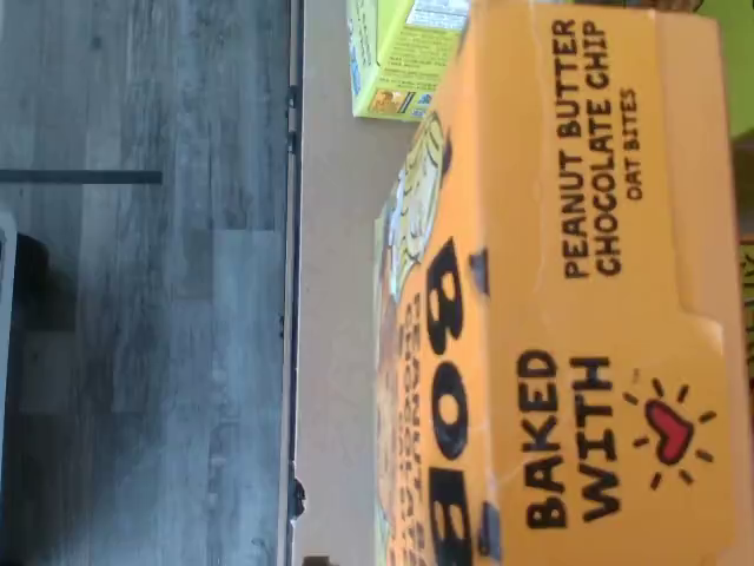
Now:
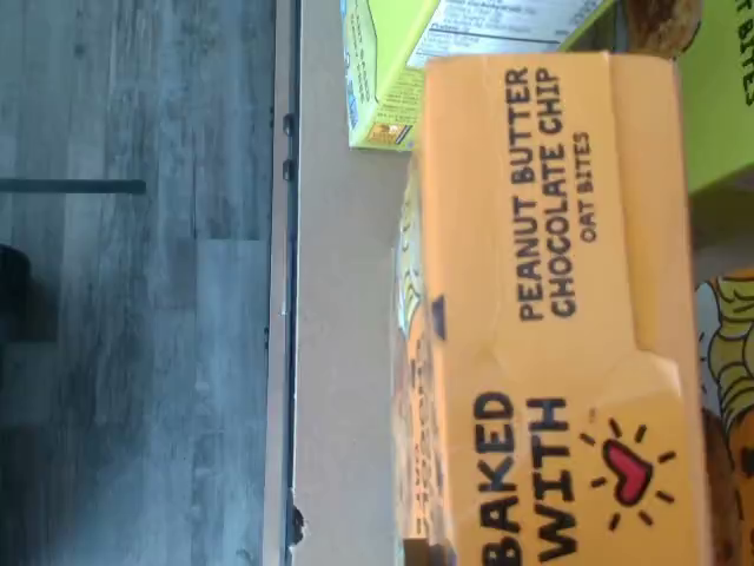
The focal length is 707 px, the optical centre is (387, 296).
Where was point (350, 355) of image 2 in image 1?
[353, 326]
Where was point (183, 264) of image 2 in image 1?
[199, 254]
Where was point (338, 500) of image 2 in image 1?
[341, 472]
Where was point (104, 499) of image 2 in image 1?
[121, 486]
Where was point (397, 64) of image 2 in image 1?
[397, 22]
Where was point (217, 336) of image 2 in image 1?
[233, 326]
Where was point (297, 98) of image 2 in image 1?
[300, 68]
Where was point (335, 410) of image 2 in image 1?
[337, 382]
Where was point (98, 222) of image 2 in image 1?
[115, 212]
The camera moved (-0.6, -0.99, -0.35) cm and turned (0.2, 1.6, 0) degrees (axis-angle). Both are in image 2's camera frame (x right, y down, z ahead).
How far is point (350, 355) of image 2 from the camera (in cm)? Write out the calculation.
Same point in image 1: (353, 326)
Lens distortion: small
Corrected for the turn = (353, 326) rotated by (-0.2, -1.6, 0) degrees = (333, 329)
Parallax in y = 329 - 355 = -26 px
Pixels from centre = 329 - 296 = 33 px
Depth = (focal length * move down - pixels from centre * move ahead) / parallax = (707 * (-0.99) - 33 * (-0.35)) / (-26) = (-699.93 - (-11.55)) / (-26) = -688.38 / (-26) = 26.5 cm
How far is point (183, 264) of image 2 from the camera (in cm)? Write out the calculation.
Same point in image 1: (199, 254)
Lens distortion: small
Corrected for the turn = (199, 254) rotated by (-0.2, -1.6, 0) degrees = (178, 256)
Parallax in y = 256 - 264 = -8 px, too small to triangulate
Depth by eye ≈ 97.5 cm
